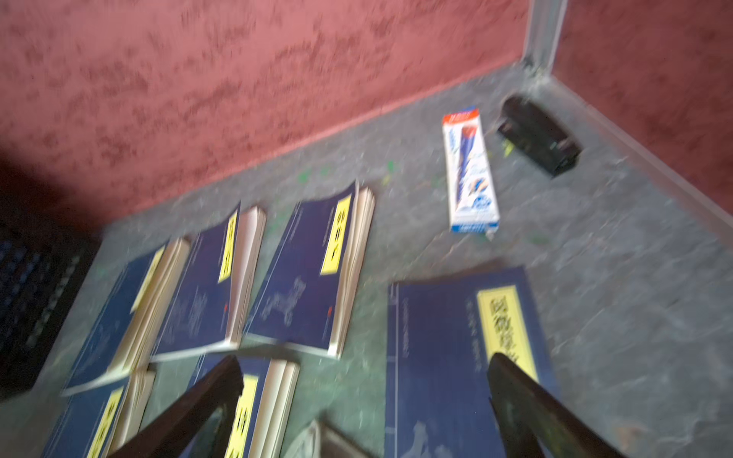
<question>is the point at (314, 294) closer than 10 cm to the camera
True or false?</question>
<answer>false</answer>
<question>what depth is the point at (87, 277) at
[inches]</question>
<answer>Estimated at 19.5 in.</answer>
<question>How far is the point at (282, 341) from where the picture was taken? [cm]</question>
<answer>28.5 cm, roughly.</answer>
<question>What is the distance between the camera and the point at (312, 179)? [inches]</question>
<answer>Maybe 17.3 in.</answer>
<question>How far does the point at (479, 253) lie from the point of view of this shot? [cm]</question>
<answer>The camera is 27.6 cm from the point at (479, 253).</answer>
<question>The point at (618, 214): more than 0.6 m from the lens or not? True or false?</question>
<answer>false</answer>
